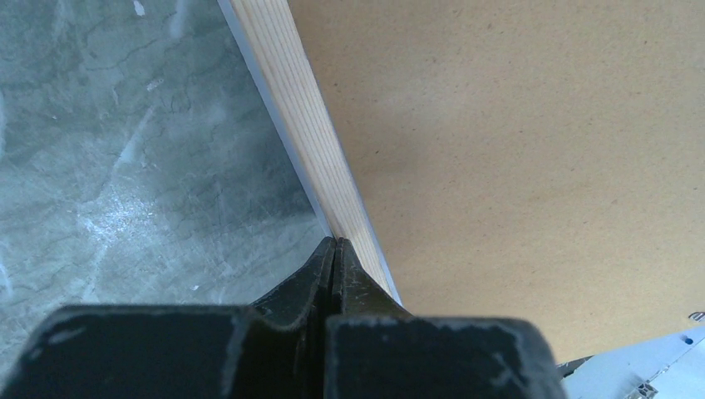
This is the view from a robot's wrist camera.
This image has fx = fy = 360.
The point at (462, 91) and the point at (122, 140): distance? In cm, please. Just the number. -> 12.6
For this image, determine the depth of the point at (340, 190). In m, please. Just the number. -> 0.146
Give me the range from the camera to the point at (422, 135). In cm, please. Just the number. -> 15.3
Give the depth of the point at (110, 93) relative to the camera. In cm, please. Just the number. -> 10.7
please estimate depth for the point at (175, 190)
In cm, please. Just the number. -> 12.9
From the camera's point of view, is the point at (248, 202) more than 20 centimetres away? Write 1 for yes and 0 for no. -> 0
